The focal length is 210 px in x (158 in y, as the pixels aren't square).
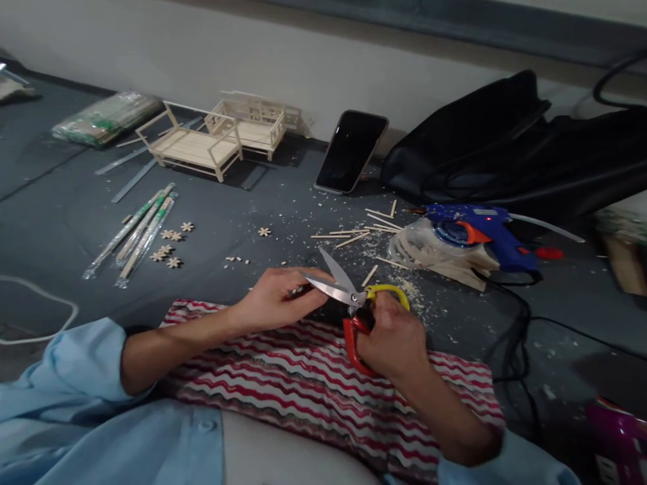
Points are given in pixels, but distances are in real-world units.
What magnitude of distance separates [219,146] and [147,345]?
0.414 meters

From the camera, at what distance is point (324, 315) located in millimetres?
308

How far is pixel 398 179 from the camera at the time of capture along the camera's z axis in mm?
430

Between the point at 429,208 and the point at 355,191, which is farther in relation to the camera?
the point at 355,191

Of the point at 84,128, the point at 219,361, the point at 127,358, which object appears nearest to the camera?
the point at 127,358

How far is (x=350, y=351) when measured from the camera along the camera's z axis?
0.785ft

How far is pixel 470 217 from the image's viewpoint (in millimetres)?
267

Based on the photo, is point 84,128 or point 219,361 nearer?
point 219,361

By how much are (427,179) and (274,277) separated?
0.347m

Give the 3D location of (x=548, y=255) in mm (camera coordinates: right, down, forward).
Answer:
(401, 31, 448)

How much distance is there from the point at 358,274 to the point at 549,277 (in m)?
0.349

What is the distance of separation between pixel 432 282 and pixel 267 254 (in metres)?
0.272

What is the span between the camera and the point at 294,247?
35.2 centimetres

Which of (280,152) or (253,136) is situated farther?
(280,152)

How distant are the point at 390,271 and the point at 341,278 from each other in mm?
147

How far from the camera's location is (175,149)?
35.6 cm

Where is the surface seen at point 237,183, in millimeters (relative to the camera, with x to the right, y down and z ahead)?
(-171, -155, 402)

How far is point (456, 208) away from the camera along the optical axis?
0.875 ft

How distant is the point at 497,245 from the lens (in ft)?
0.857

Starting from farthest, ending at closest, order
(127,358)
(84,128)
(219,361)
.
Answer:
(84,128) → (219,361) → (127,358)

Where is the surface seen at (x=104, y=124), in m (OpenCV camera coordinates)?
(-0.440, -0.314, 0.370)

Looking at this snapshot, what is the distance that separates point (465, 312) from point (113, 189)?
65.7cm

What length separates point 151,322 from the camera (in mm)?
254
